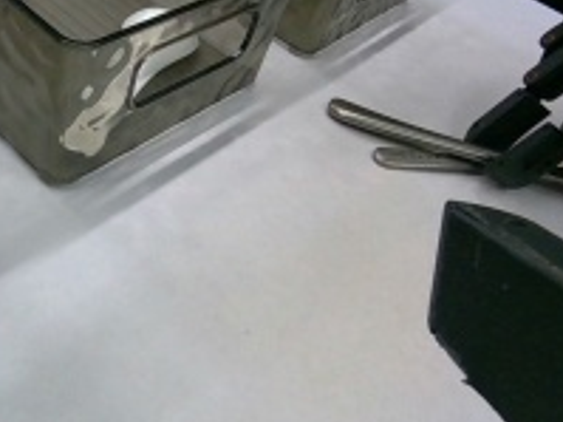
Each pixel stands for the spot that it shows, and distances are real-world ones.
Any idea how far pixel (123, 244) is from pixel (55, 230)? Reply in plain English.
=> Just about 1.1 inches.
Any idea how far pixel (437, 4) is from pixel (411, 131)? Reply in plain English.
=> Just about 7.5 inches.
Any idea how far pixel (55, 358) is from pixel (380, 103)? Reply in plain English.
=> Just about 9.9 inches.
ok so pixel (123, 244) and pixel (437, 4), which one is further away from the camera in this shot
Reply in plain English.
=> Pixel (437, 4), I'd say.
Tell me the distance between the camera and pixel (332, 148). Reply in plain English.
=> Depth: 13.3 inches.
Range to pixel (55, 230)? Reply in plain English.
=> Roughly 9.5 inches from the viewpoint.
